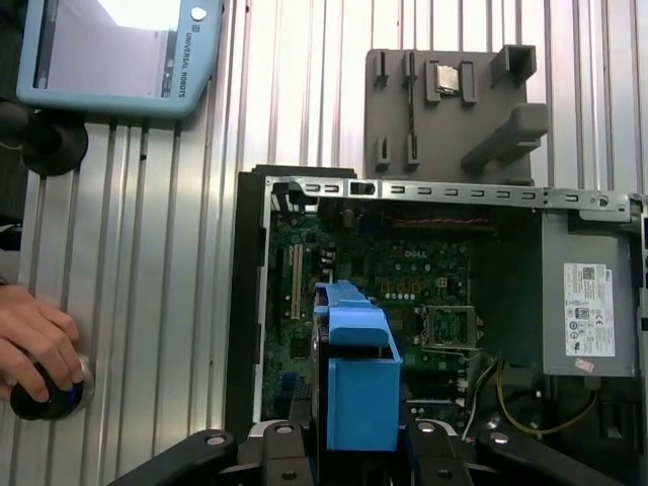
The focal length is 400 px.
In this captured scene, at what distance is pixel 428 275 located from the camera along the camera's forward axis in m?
0.476

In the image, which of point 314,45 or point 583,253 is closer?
point 583,253

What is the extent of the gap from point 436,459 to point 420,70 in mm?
506

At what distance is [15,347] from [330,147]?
1.333ft

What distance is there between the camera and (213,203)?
0.495 metres

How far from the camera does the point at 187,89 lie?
0.469 meters

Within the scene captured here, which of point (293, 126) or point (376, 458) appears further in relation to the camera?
point (293, 126)

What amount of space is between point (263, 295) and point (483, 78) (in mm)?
410

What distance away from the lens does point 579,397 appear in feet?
1.398

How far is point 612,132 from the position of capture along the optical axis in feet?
1.715

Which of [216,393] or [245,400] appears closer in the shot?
[245,400]

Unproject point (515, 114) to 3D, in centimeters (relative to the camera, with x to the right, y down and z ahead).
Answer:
(17.9, -12.3, 36.8)

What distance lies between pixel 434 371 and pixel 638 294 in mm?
213

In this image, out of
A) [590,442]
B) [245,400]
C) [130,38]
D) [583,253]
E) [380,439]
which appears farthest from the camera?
[130,38]

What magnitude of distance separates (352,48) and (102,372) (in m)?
0.508

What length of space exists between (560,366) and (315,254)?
0.865 ft

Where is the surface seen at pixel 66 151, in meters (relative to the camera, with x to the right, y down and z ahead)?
(-0.311, -0.117, 0.485)

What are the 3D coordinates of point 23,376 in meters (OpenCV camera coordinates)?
(-0.293, 0.127, 0.391)

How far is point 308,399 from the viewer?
144 mm

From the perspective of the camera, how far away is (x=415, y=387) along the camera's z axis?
456 mm

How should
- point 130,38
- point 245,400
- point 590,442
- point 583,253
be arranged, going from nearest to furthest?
1. point 245,400
2. point 583,253
3. point 590,442
4. point 130,38

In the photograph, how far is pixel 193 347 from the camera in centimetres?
47.7

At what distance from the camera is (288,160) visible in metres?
0.503
